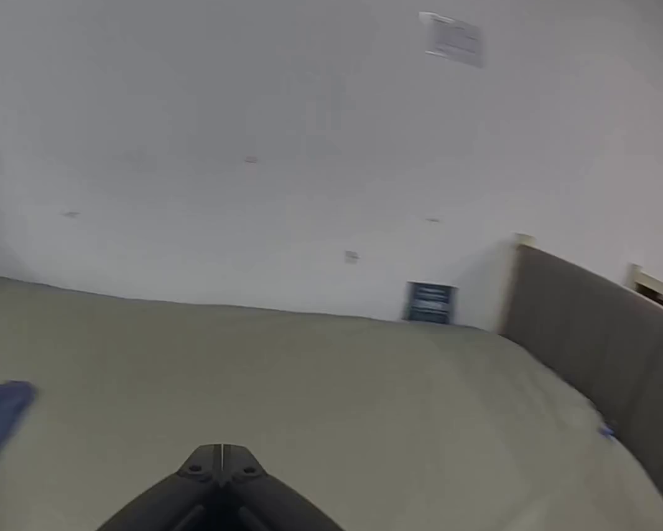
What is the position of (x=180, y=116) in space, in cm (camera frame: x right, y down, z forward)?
(-44.9, -48.5, 98.6)

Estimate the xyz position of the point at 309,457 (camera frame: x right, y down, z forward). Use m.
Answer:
(-0.020, 0.294, 0.497)

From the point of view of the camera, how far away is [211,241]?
1.09 metres

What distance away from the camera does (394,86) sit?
3.505 feet

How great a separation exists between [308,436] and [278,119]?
0.89 metres

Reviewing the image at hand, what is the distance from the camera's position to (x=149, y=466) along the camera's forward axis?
398 millimetres

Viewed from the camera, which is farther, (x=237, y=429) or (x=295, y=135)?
(x=295, y=135)

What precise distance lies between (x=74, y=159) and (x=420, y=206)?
118.4 centimetres

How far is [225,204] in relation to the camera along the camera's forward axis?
3.522 ft

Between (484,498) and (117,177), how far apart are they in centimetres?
127.3

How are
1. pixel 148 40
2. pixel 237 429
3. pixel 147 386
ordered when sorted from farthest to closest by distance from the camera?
1. pixel 148 40
2. pixel 147 386
3. pixel 237 429

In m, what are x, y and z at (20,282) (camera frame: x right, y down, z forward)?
(-1.127, 0.044, 0.941)

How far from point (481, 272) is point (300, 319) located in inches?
27.18

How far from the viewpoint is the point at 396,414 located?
2.119 ft

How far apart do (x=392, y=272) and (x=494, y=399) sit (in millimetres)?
573

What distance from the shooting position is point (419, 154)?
1.13 meters

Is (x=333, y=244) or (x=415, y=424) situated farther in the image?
(x=333, y=244)

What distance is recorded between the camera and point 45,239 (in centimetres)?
99.1

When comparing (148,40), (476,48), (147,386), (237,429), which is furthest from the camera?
(476,48)

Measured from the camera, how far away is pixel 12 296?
818mm

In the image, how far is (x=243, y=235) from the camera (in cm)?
110.3

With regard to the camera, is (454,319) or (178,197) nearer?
(178,197)

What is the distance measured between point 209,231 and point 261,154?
0.30m
